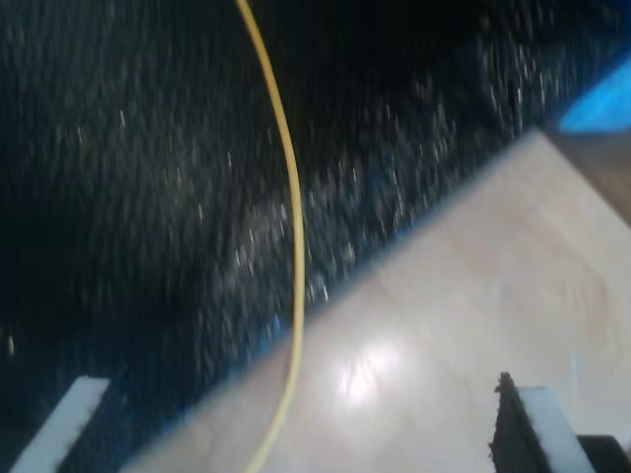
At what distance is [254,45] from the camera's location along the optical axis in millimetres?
488

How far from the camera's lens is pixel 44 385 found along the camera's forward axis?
0.42 m

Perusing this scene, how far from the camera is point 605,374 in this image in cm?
44.4

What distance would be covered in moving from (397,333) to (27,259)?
0.24 m

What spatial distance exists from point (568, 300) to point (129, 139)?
0.32 meters

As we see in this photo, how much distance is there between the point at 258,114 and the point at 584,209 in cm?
23.4

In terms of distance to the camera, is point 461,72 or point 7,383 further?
point 461,72

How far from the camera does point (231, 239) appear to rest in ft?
1.48

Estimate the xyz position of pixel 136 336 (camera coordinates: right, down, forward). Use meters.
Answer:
(-0.113, 0.063, 0.433)

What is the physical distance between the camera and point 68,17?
49.2 centimetres

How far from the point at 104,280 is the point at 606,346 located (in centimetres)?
32.8

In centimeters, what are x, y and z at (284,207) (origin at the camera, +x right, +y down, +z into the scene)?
(-2.1, -1.9, 45.6)

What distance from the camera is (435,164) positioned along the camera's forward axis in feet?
1.51

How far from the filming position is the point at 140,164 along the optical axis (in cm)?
46.5

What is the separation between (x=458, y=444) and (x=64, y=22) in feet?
1.30

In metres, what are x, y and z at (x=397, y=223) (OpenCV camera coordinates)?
(0.055, -0.009, 0.456)

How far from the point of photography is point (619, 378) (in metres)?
0.44

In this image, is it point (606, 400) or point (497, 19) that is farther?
point (497, 19)

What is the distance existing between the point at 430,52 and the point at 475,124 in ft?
0.20

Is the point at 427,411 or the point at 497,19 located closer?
the point at 427,411

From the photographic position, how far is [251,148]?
468 mm
